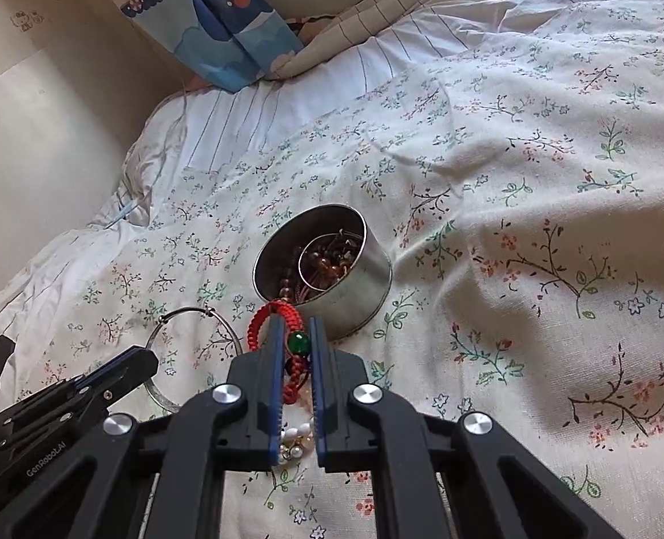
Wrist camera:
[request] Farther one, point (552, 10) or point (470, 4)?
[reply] point (470, 4)
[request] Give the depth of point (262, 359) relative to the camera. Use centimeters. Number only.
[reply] 9.7
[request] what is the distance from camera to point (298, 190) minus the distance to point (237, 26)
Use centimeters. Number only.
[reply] -38.3
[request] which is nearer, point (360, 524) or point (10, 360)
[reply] point (360, 524)
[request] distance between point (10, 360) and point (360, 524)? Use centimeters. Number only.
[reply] 53.6
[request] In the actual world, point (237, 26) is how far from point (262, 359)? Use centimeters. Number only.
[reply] 100.3
